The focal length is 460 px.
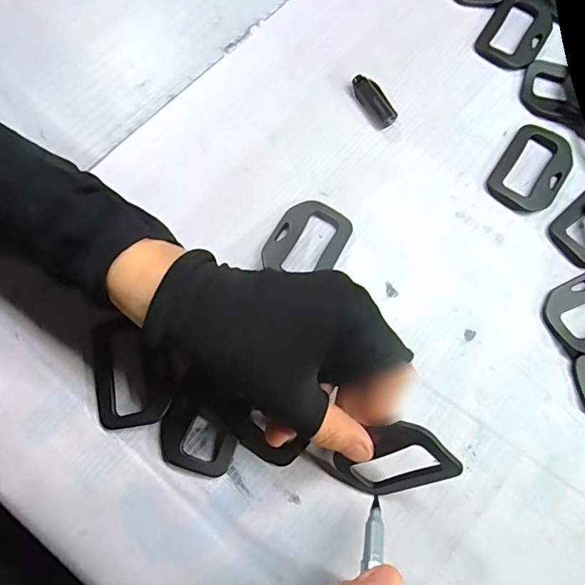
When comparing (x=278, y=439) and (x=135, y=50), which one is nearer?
(x=278, y=439)

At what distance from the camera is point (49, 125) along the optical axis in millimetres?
298

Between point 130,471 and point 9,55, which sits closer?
point 130,471

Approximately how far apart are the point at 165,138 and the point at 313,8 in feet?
0.49

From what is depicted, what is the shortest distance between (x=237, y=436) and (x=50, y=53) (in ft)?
0.92

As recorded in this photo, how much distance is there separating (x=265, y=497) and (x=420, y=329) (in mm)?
128

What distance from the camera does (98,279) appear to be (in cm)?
20.0

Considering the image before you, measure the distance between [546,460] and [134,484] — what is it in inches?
8.82

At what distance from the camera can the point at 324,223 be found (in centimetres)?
28.6

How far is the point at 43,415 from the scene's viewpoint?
252 mm

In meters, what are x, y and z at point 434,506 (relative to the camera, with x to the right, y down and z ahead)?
(0.076, 0.114, 0.246)

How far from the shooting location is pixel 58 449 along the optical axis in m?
0.25

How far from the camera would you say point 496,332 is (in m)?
0.27

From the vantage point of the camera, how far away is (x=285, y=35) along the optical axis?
12.90 inches

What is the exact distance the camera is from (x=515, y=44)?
1.083ft

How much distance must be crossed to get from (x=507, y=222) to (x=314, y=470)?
19.4cm

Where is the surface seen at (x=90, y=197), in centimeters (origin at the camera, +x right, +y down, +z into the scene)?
(-9.2, -4.4, 21.2)

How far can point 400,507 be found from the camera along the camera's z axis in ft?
0.81

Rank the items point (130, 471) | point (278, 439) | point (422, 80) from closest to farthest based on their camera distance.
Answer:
point (278, 439)
point (130, 471)
point (422, 80)

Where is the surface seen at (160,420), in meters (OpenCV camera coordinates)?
(-0.071, 0.069, 0.251)

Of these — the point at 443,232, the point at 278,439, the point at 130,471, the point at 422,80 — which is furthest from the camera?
the point at 422,80

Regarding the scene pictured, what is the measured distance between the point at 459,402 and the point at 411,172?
0.15 m

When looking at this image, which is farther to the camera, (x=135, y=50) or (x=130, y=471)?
(x=135, y=50)
